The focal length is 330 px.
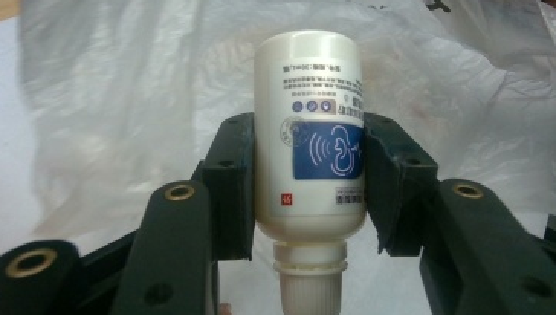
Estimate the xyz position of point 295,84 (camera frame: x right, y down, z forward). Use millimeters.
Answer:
(4, -17, 80)

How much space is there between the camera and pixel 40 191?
221mm

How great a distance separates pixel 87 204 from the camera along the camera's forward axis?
21.9cm

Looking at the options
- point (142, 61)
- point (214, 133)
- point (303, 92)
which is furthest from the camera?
point (142, 61)

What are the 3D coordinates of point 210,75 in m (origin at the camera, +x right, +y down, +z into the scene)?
(-0.061, -0.073, 0.301)

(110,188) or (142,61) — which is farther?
(142,61)

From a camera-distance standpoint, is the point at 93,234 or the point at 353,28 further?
the point at 353,28

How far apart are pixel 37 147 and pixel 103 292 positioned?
23.5 centimetres

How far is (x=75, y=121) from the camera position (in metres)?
0.259

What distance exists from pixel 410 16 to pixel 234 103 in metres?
0.257

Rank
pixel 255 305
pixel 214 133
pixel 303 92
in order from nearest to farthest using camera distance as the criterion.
pixel 303 92 < pixel 255 305 < pixel 214 133

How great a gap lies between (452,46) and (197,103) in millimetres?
279

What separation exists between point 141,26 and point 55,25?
0.274 feet

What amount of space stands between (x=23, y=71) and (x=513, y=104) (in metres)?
0.444

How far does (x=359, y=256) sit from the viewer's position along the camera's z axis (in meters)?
0.209

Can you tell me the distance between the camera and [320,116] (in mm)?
78

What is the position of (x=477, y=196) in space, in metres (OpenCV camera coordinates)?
(0.037, 0.007, 0.061)

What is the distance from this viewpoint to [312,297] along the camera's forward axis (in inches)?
3.15

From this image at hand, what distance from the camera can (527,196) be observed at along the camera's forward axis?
0.249m

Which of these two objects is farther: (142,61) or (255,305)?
(142,61)

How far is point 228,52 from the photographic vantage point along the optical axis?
322mm

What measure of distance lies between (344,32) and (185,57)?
0.171 meters

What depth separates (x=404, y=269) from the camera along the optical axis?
205mm
